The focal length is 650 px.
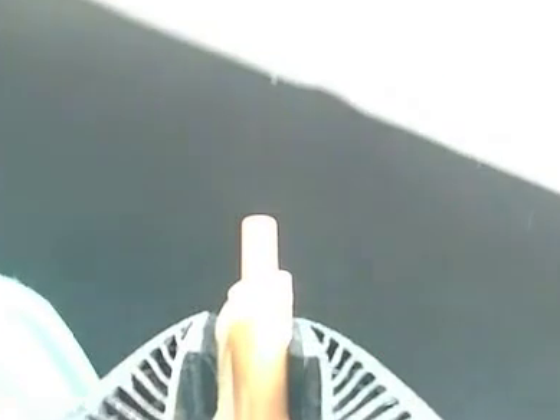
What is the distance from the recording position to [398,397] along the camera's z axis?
104 millimetres

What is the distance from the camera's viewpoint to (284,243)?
458 mm

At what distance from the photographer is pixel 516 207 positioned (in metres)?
0.479

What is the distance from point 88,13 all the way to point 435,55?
1.217 feet

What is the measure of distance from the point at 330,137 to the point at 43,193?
8.89 inches

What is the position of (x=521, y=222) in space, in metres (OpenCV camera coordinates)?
(0.173, 0.009, 0.469)

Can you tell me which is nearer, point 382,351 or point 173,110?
point 382,351

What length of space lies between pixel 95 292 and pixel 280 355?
32.7 cm

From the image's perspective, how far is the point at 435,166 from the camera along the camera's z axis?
1.670ft

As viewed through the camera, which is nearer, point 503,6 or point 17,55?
point 503,6

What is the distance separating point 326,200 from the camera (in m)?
0.485

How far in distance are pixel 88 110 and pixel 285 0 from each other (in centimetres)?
19.4

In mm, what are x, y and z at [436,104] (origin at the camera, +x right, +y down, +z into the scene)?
(110, -74, 462)

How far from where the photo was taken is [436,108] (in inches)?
18.32

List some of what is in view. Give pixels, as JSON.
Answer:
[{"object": "orange pen", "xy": [259, 266]}]

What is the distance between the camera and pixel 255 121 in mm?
544

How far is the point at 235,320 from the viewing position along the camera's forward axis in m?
0.124
